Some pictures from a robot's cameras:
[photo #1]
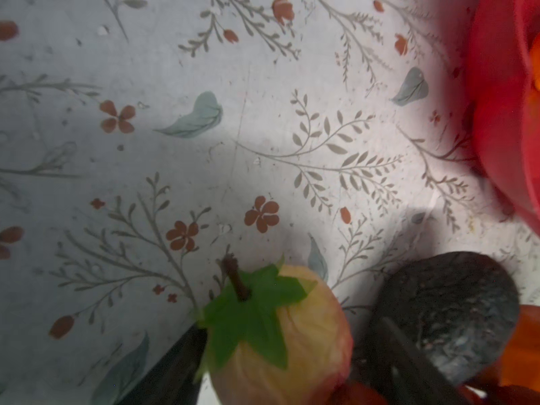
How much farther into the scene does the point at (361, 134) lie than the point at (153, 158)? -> 28mm
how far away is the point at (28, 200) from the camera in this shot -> 88mm
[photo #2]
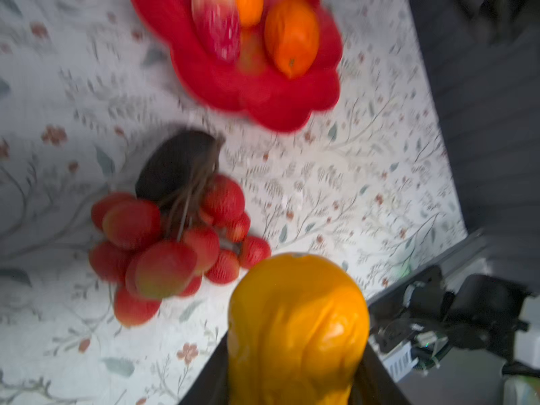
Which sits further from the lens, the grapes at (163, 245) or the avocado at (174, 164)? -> the avocado
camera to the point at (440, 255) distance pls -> 430mm
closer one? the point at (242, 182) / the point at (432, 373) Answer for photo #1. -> the point at (432, 373)
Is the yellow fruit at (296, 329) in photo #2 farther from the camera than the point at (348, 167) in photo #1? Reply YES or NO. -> NO
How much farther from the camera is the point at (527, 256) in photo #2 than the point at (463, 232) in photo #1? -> 286mm
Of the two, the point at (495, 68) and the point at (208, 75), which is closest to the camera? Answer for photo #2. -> the point at (208, 75)
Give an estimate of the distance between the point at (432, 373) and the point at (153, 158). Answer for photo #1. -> 117mm
